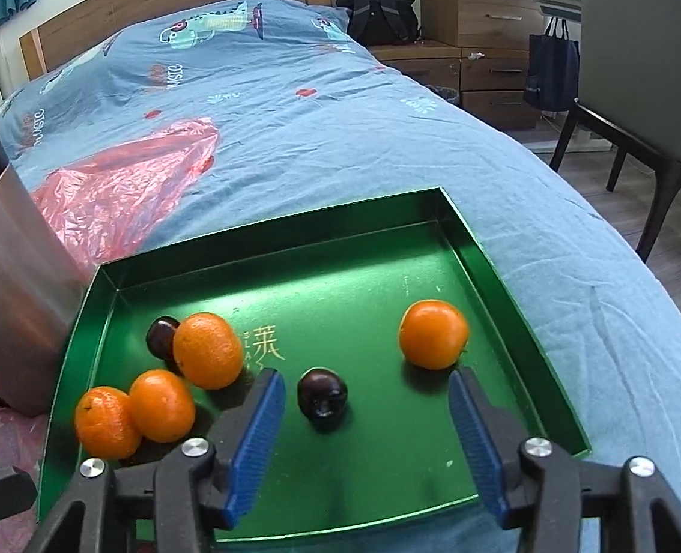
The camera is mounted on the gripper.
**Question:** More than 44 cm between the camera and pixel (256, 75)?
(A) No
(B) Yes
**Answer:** B

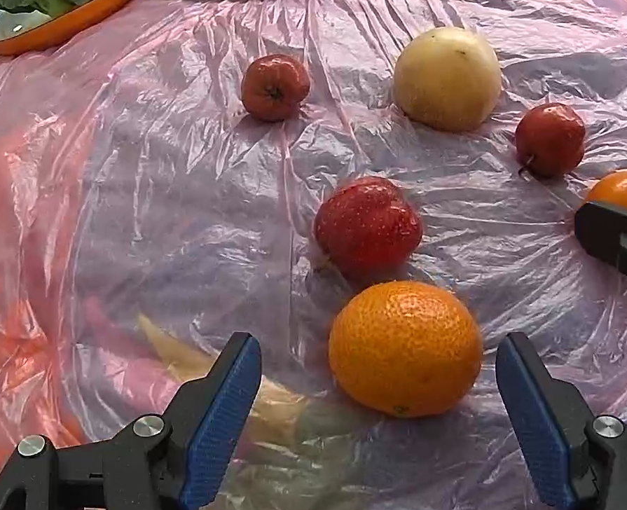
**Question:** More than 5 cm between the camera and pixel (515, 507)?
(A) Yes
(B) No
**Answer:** A

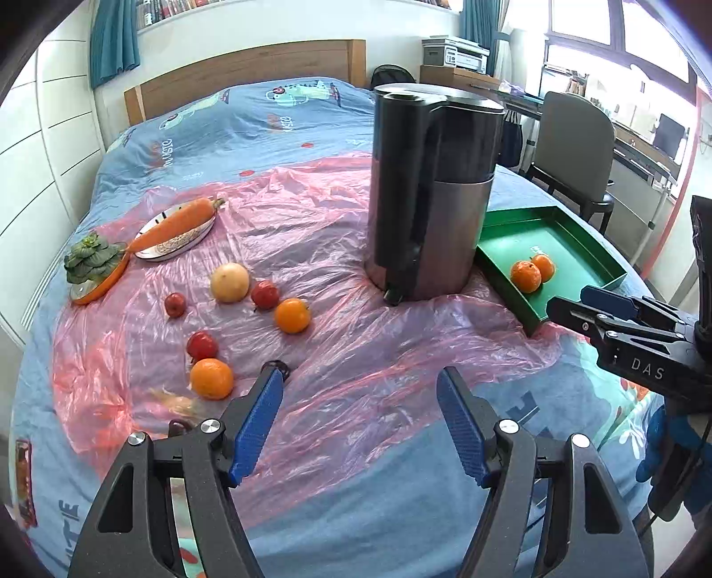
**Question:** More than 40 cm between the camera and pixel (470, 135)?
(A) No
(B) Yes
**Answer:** A

